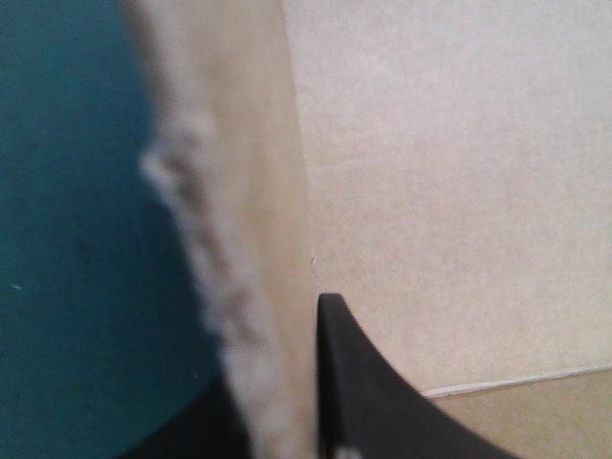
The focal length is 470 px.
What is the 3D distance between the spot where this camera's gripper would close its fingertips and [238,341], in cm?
5.4

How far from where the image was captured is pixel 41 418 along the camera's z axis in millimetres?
167

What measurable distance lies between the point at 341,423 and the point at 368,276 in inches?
4.22

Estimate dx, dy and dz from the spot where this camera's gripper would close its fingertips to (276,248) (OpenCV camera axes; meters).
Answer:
(-0.010, -0.017, 0.043)

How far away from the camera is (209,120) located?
0.15m

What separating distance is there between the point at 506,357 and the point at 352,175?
0.10 m

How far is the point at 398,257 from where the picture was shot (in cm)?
17.2

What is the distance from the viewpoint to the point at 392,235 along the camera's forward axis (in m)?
0.17

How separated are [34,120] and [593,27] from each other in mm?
174

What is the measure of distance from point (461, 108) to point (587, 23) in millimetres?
44

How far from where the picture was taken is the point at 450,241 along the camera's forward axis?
0.17 m

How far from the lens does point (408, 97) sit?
0.16m

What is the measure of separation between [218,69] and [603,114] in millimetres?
125

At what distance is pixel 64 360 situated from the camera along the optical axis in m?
0.16

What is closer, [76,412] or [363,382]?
[363,382]

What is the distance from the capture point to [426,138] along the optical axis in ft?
0.53

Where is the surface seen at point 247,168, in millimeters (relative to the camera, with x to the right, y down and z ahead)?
(-18, -12, 157)

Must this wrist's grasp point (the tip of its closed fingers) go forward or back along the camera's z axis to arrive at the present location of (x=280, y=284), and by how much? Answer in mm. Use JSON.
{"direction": "forward", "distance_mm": 43}

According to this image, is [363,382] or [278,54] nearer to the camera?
[363,382]

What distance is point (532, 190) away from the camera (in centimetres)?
16.6

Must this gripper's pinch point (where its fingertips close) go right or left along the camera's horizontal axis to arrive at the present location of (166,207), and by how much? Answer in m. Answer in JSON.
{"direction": "left", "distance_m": 0.047}

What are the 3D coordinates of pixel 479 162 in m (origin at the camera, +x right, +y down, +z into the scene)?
(0.061, -0.015, 0.164)

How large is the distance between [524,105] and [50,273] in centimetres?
16.5

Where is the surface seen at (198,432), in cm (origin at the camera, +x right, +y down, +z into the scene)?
(-1.4, 3.0, 6.4)
